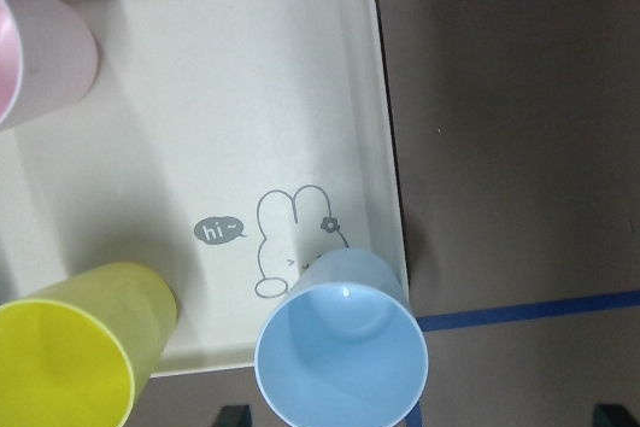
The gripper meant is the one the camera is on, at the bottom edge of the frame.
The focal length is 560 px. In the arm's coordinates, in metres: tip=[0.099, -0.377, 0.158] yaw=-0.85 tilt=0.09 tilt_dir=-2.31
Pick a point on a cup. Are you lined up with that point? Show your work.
Cup: at (80, 344)
Where the gripper would land: (411, 309)
Gap right in the image ≈ -0.173 m
Gap up in the image ≈ -0.036 m
Image right, in the arm's axes = (cos(yaw), sin(yaw)) = (cos(-0.85), sin(-0.85)) = (0.660, -0.751)
Image up, in the arm's axes = (-sin(yaw), cos(yaw)) = (0.751, 0.660)
Move = gap right × image right + gap up × image up = -0.173 × (0.660, -0.751) + (-0.036) × (0.751, 0.660) = (-0.141, 0.106) m
Target = tip + move = (0.099, -0.377) + (-0.141, 0.106) = (-0.042, -0.271) m
Length of the move = √((-0.141)² + 0.106²) = 0.176 m
Lined up (within 0.02 m)? 0.176 ≥ 0.02, so no
